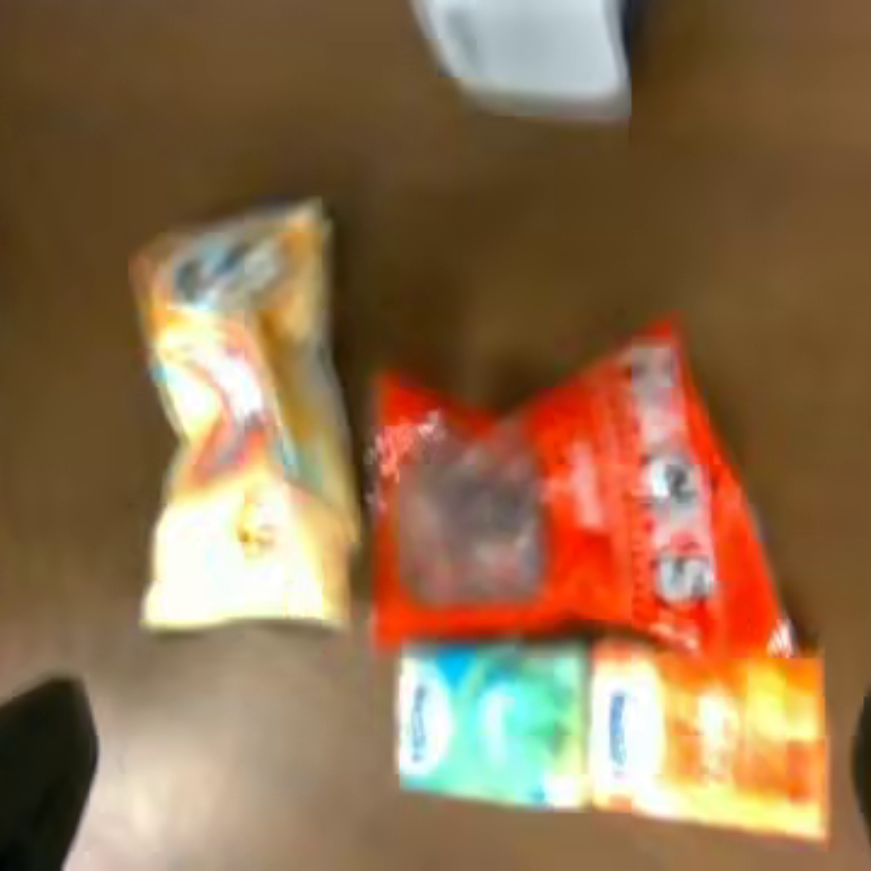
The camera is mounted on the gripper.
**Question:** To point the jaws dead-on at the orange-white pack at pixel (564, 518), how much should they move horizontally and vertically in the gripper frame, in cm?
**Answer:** Shift 3.3 centimetres to the right and 7.2 centimetres down.

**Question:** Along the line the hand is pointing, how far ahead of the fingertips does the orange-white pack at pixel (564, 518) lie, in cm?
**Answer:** Still 16.9 centimetres.

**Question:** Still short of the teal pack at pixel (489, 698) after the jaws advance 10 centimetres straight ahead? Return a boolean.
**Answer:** true

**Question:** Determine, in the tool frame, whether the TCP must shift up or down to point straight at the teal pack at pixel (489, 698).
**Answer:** In gripper coordinates, pointing straight at the teal pack at pixel (489, 698) requires the gripper to move down.

